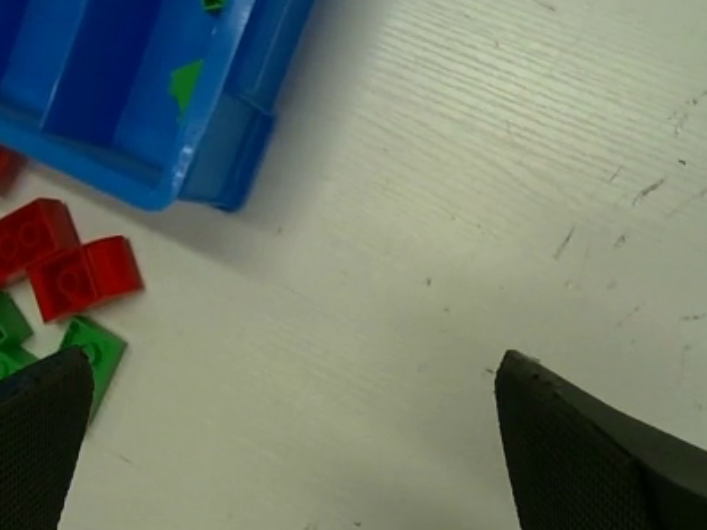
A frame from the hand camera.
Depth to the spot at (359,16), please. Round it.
35cm.
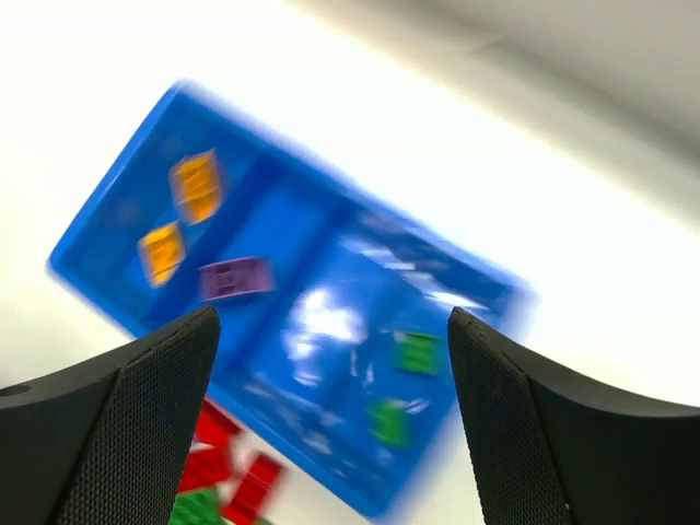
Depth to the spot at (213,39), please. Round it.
46cm.
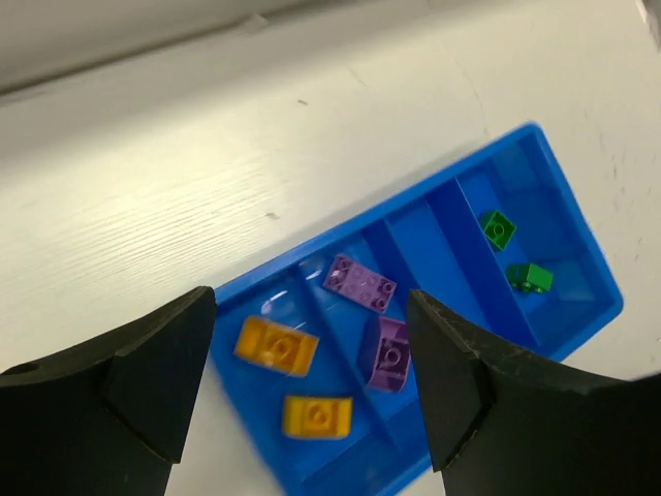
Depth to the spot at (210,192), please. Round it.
36cm.
